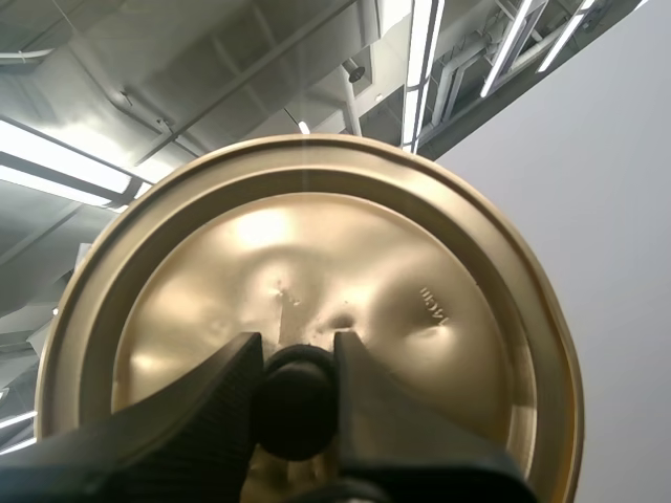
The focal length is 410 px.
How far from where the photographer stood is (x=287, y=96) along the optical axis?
1.32 m

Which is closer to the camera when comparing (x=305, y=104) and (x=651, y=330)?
(x=651, y=330)

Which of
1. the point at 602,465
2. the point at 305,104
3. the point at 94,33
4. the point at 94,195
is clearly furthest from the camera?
the point at 305,104

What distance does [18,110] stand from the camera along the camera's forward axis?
956 millimetres

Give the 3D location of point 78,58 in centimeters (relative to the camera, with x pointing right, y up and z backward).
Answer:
(-60.3, 43.8, -91.9)

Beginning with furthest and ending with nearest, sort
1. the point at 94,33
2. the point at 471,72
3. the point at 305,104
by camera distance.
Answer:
the point at 471,72 > the point at 305,104 > the point at 94,33

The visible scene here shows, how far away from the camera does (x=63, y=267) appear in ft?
4.85

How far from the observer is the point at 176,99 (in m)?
1.10

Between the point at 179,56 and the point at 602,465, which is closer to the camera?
the point at 602,465

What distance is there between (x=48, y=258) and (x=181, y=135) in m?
0.68

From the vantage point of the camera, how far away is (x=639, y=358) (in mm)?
285

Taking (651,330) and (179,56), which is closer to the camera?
(651,330)

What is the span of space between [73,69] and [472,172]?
1006 millimetres

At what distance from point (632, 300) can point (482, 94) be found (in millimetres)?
1973

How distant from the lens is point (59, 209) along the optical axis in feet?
4.00

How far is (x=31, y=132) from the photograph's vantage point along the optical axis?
0.79 m

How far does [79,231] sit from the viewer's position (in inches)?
52.90

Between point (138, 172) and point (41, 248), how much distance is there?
1.476ft

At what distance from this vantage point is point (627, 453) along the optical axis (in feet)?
0.91

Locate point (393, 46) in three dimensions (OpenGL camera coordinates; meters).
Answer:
(0.192, 0.771, -1.533)

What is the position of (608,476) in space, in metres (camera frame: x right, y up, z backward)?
(0.182, -0.155, -0.277)

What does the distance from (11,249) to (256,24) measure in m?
1.04

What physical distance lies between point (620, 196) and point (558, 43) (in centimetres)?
196.2
